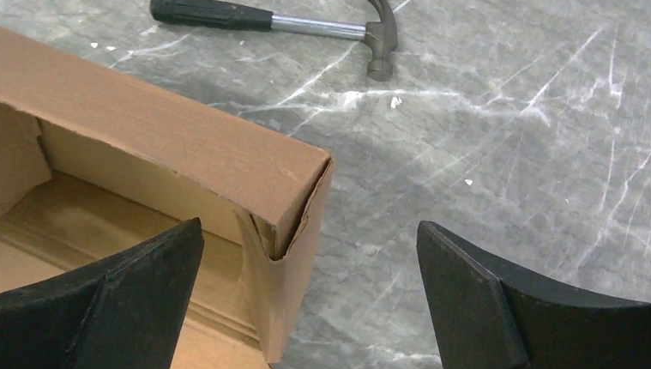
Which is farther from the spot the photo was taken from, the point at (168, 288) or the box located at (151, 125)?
The box located at (151, 125)

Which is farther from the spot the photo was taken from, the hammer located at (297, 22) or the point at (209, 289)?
The hammer located at (297, 22)

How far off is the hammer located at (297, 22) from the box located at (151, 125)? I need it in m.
About 0.154 meters

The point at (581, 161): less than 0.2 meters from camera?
No

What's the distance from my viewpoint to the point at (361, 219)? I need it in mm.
About 253 millimeters

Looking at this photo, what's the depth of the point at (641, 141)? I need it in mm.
About 282 millimeters

